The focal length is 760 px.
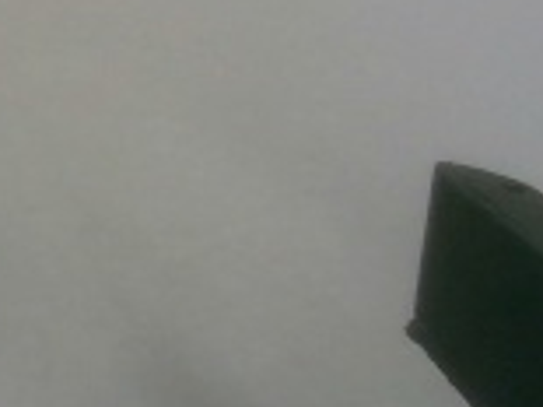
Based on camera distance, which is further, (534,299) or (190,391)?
(190,391)

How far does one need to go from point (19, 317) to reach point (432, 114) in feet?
0.379

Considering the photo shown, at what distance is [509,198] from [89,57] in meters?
0.140

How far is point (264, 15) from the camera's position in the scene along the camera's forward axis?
0.220 m

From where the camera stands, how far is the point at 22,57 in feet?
0.663

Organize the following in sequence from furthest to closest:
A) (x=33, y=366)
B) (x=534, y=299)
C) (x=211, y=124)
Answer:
(x=211, y=124) > (x=33, y=366) > (x=534, y=299)

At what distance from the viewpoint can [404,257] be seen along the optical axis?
181mm

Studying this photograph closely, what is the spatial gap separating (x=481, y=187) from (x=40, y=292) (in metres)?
0.105

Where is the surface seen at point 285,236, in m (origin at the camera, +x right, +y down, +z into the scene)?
(0.002, 0.008, 0.181)

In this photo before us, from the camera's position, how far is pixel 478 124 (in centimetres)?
20.5

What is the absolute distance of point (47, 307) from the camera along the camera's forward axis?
0.164m

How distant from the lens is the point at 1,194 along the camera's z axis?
178 mm

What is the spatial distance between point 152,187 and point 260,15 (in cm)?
6.7

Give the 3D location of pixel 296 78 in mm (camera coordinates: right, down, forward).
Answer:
(6, -33, 207)

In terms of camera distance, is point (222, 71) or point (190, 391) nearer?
point (190, 391)

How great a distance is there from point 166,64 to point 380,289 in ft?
0.270

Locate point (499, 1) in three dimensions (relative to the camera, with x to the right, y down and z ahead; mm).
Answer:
(64, -58, 231)

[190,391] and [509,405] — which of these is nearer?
[509,405]

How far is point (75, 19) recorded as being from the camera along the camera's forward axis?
0.212m

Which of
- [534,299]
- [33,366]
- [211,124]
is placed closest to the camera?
[534,299]

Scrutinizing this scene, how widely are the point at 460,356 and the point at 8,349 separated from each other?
0.326 ft

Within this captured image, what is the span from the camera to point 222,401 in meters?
0.158

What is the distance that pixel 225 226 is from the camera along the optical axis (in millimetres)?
180
